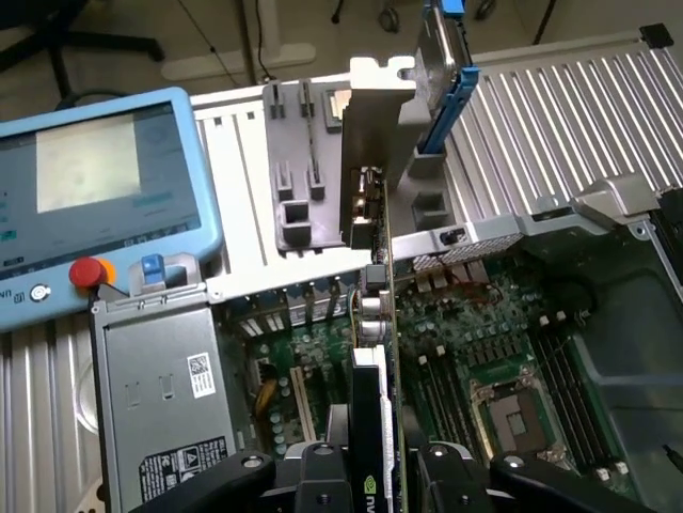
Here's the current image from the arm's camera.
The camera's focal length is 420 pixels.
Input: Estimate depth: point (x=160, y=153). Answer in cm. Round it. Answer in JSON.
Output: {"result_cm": 45}
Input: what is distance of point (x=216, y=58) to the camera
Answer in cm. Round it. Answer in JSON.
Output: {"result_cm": 153}
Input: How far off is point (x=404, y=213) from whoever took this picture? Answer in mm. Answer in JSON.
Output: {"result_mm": 487}
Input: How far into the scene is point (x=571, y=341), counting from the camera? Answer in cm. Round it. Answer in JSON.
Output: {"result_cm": 44}
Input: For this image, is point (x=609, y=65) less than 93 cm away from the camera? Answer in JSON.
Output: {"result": true}
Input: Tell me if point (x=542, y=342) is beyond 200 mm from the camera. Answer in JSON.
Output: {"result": true}
